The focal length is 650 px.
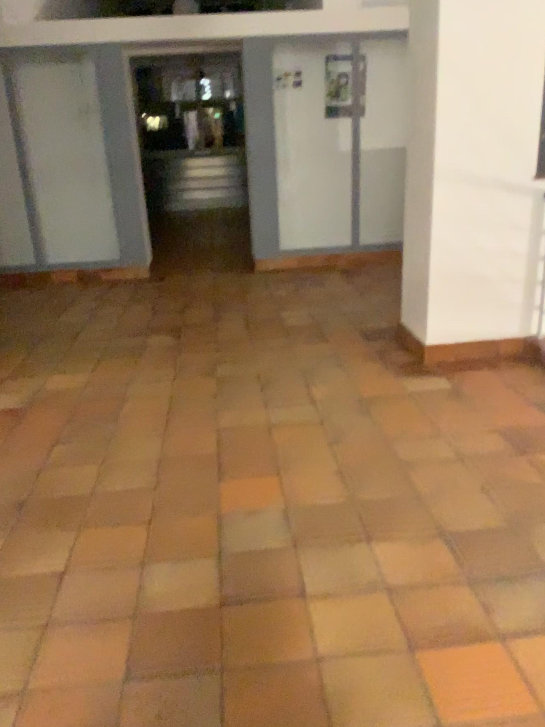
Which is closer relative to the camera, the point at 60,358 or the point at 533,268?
the point at 533,268

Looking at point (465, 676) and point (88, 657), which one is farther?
point (88, 657)

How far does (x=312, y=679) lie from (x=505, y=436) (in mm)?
1669

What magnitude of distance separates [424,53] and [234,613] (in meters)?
2.88

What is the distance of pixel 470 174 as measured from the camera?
11.7 feet

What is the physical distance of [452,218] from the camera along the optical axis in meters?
3.63

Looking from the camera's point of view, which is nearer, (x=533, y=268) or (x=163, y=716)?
(x=163, y=716)

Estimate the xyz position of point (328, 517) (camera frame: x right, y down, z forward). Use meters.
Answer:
(0.20, 0.57, 2.40)

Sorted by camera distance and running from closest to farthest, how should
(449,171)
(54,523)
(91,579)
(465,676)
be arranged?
(465,676) < (91,579) < (54,523) < (449,171)

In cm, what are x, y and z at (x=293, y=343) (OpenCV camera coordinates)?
(14, -14, 440)

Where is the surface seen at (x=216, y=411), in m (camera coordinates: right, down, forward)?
(-0.29, 0.25, 3.37)

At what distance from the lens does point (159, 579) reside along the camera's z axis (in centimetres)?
210

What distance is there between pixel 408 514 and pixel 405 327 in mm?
1932

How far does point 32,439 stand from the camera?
3.17 meters

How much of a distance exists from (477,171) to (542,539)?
2.13m

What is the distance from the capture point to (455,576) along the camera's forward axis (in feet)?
6.73

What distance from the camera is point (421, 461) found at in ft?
9.13

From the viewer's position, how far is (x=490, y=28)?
3.32m

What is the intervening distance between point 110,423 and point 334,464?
3.93ft

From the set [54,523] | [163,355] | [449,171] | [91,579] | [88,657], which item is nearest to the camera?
[88,657]

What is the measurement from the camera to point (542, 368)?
3.77m

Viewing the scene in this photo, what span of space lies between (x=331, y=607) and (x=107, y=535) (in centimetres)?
88

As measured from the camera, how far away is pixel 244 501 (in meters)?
2.53
